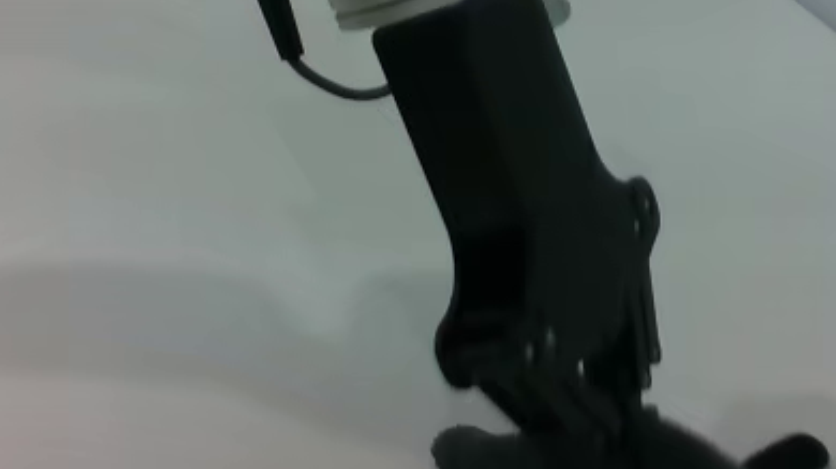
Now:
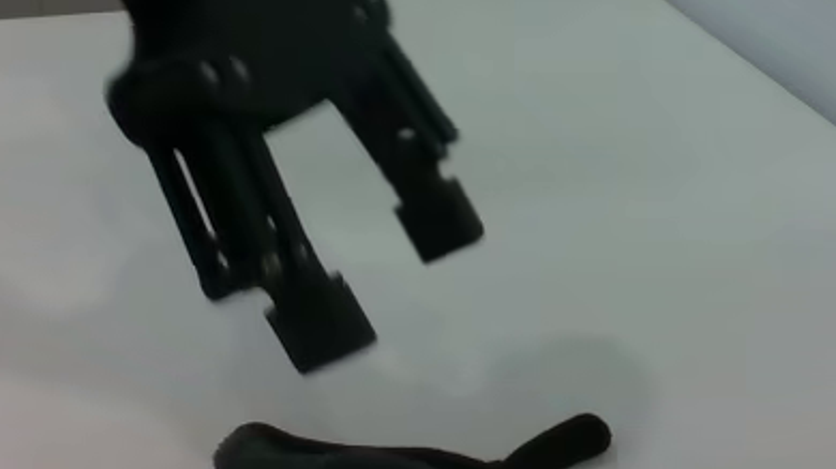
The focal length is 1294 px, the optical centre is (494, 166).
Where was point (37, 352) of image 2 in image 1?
[138, 297]
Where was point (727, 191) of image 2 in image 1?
out of view
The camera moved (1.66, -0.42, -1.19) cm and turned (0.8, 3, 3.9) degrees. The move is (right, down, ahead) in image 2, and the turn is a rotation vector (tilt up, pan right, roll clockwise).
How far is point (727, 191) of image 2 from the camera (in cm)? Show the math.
Same point in image 1: out of view, so can't triangulate
Depth by eye ≈ 61.2 cm
